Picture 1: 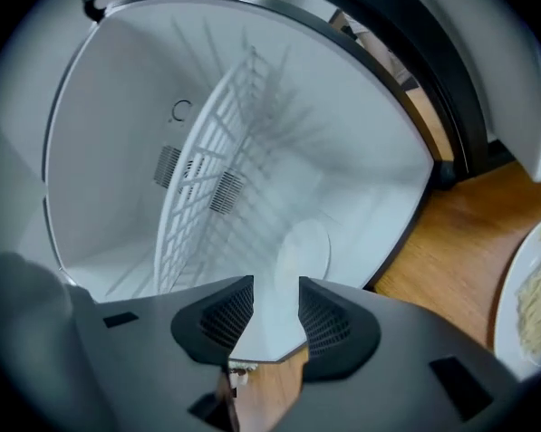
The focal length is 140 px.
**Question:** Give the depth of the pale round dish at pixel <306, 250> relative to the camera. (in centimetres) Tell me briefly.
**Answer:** About 22.4 cm.

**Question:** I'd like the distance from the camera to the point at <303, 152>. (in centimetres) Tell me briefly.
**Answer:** Somewhere near 26.8 cm.

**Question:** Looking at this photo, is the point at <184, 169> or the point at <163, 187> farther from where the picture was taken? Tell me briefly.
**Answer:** Looks like the point at <163, 187>.

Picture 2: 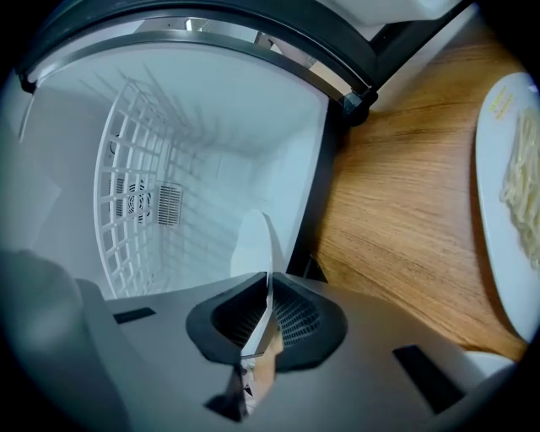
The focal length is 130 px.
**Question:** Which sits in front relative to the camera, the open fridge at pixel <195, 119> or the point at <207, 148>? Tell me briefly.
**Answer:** Looks like the open fridge at pixel <195, 119>.

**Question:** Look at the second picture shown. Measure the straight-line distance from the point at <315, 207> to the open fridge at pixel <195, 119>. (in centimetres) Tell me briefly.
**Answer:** About 22.7 cm.

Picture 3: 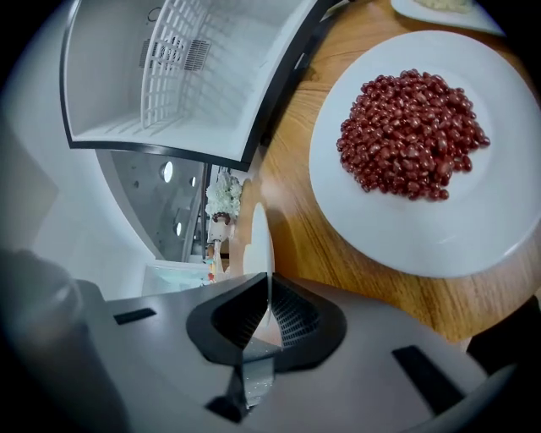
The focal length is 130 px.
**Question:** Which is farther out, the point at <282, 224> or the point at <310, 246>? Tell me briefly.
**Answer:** That would be the point at <282, 224>.

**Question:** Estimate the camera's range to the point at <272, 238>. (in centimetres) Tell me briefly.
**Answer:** About 17.7 cm from the camera.

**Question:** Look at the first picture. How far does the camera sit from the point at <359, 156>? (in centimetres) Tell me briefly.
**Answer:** About 17.1 cm.

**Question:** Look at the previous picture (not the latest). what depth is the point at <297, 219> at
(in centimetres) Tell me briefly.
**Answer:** Close to 11.8 cm.

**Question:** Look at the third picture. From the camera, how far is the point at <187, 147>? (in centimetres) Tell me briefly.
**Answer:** 19.6 cm.

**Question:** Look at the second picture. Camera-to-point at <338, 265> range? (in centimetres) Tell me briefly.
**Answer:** I'd estimate 12.0 cm.

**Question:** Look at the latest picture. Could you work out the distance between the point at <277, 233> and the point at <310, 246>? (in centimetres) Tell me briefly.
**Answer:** Best guess: 6.2 cm.

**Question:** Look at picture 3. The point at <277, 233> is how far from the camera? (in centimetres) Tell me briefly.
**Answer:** It's 16.7 cm away.

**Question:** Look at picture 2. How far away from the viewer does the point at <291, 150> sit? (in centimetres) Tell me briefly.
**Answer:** Close to 13.3 cm.

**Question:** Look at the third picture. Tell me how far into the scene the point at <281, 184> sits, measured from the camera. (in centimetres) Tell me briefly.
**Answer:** 17.8 cm, roughly.

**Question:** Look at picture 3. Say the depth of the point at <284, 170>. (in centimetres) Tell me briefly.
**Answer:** 17.4 cm or so.

